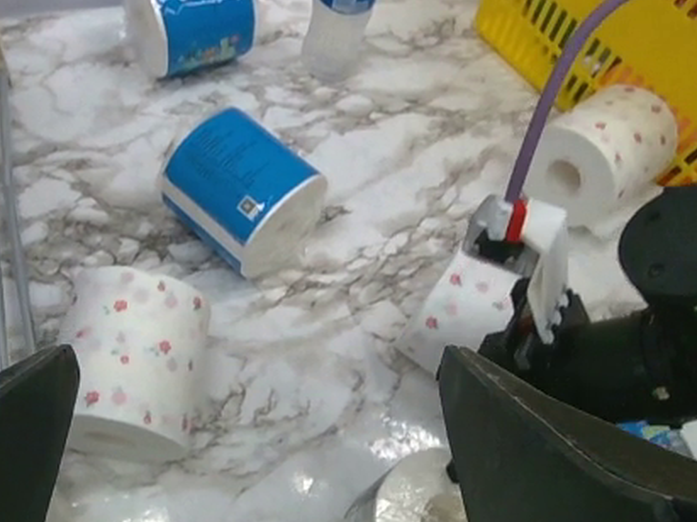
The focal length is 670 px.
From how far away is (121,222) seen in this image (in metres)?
0.604

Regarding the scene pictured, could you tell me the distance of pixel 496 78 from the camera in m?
0.824

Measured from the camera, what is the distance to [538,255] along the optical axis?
35.3 cm

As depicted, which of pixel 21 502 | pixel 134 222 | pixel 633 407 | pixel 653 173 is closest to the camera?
pixel 21 502

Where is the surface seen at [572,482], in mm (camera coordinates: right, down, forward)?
(28, 27, 84)

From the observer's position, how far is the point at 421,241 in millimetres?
674

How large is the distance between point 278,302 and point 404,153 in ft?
0.770

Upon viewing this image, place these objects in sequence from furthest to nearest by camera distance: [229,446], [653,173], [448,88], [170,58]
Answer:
1. [448,88]
2. [653,173]
3. [170,58]
4. [229,446]

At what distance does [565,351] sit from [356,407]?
24.2cm

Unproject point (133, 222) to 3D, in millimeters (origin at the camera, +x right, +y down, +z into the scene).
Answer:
(-202, -36, 607)

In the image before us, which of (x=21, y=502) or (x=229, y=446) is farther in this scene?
(x=229, y=446)

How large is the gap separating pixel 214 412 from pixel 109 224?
20.5 centimetres

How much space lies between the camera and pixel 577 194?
68.4 cm

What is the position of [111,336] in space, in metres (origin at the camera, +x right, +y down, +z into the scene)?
(-0.162, 0.052, 0.439)

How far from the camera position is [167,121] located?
2.222 feet

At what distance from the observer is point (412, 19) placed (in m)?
0.848

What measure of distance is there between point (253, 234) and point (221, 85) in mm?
264

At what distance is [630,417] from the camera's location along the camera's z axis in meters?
0.353

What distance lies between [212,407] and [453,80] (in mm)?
489

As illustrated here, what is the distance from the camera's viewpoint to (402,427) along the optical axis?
1.865 ft

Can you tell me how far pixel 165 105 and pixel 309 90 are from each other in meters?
0.161

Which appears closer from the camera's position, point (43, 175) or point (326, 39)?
point (43, 175)
